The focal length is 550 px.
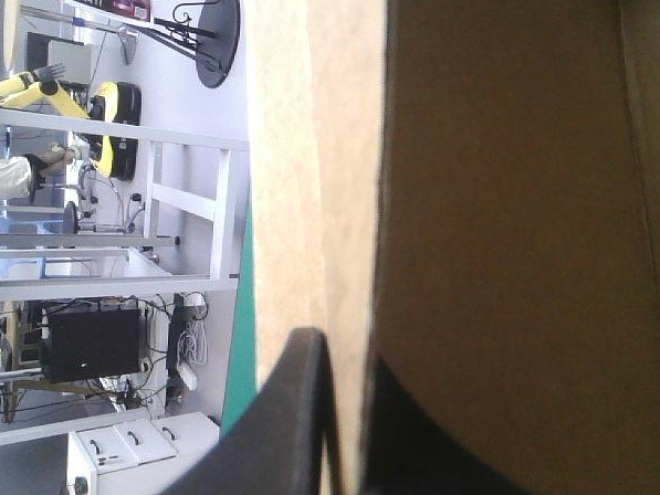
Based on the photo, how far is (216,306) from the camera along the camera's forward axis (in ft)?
7.402

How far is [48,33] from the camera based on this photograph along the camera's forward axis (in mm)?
3699

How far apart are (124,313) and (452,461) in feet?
8.508

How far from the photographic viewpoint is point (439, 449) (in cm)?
7.3

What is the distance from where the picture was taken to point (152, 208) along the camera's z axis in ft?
8.342

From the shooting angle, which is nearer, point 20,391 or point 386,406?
point 386,406

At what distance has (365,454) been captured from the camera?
2.87 inches

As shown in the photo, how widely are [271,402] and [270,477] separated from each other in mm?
20

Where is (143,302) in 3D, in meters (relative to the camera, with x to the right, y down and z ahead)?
(-0.860, 0.251, 2.533)

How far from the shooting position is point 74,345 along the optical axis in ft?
7.783

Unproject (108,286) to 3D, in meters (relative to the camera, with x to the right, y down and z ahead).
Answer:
(-0.609, 0.107, 1.516)

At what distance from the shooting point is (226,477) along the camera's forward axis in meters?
0.067

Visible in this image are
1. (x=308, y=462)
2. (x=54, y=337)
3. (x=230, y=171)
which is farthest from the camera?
(x=54, y=337)

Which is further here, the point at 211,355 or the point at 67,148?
the point at 67,148

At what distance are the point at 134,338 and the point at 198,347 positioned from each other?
1.124ft

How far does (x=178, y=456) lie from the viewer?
6.218 ft

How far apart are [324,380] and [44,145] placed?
404.3cm
